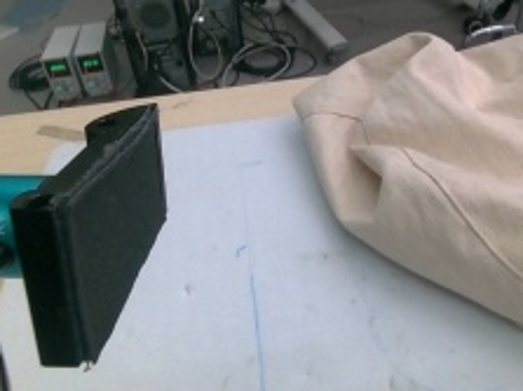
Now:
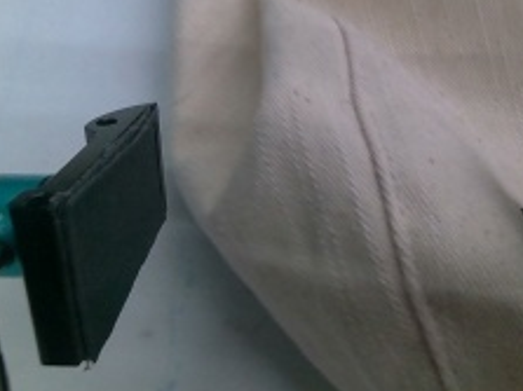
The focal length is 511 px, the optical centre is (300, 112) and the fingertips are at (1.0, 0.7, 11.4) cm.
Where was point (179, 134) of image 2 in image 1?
[340, 212]
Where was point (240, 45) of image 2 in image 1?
[355, 173]
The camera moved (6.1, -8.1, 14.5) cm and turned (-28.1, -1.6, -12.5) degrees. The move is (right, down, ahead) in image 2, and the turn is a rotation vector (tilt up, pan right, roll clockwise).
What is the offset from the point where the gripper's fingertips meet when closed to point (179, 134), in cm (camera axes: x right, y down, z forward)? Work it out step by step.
In image 1: (340, 212)
Lens distortion: small
Without the rotation = (340, 212) rotated by (28.1, 1.6, 12.5) degrees = (361, -34)
Shift in x = 361 - 179 = 182 px
Pixels from centre = 361 - 300 = 61 px
Depth = (focal length * move right - pixels from centre * move ahead) / shift = (511 * 6.1 - 61 * 14.5) / 182 = (3117.1 - 884.5) / 182 = 2232.6 / 182 = 12.3 cm
Right of the camera = (x - centre x) * depth / focal length = (179 - 300) * 12.3 / 511 = -2.9 cm
Down from the camera = (y - centre y) * depth / focal length = (134 - 112) * 12.3 / 511 = 0.5 cm
Offset = (right, down, depth) - fingertips = (-2.9, 0.5, 12.3) - (1.0, 0.7, 11.4) = (-3.9, -0.2, 0.9) cm
If I closed now, would that point be between the fingertips? maybe
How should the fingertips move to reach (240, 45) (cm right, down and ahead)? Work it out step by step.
In image 1: (355, 173)
Lens distortion: small
Without the rotation = (355, 173) rotated by (28.1, 1.6, 12.5) degrees = (387, -72)
Shift in x = 387 - 240 = 147 px
Pixels from centre = 387 - 300 = 87 px
Depth = (focal length * move right - pixels from centre * move ahead) / shift = (511 * 6.1 - 87 * 14.5) / 147 = (3117.1 - 1261.5) / 147 = 1855.6 / 147 = 12.6 cm
Right of the camera = (x - centre x) * depth / focal length = (240 - 300) * 12.6 / 511 = -1.5 cm
Down from the camera = (y - centre y) * depth / focal length = (45 - 112) * 12.6 / 511 = -1.7 cm
Offset = (right, down, depth) - fingertips = (-1.5, -1.7, 12.6) - (1.0, 0.7, 11.4) = (-2.5, -2.4, 1.2) cm
If I closed now, would that point be between the fingertips? no
